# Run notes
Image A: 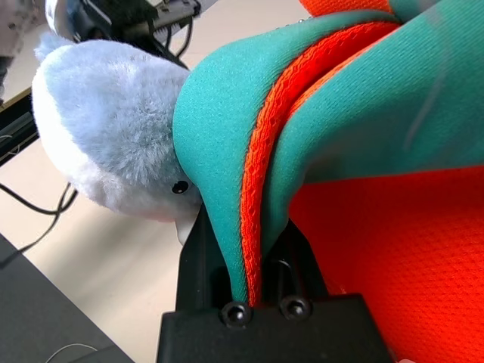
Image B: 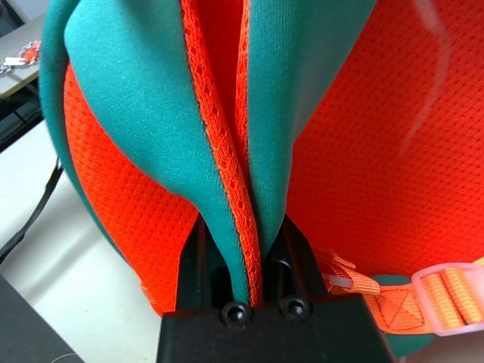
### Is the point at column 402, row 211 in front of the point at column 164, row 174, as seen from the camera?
No.

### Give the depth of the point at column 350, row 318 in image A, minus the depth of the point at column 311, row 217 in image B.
-3.2 inches.

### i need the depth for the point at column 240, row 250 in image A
3.2 inches.

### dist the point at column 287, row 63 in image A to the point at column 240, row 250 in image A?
1.9 inches.

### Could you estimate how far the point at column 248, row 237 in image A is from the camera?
3.1 inches.

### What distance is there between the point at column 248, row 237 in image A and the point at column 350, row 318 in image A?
1.2 inches.

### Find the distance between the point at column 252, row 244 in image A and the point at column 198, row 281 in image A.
0.7 inches.

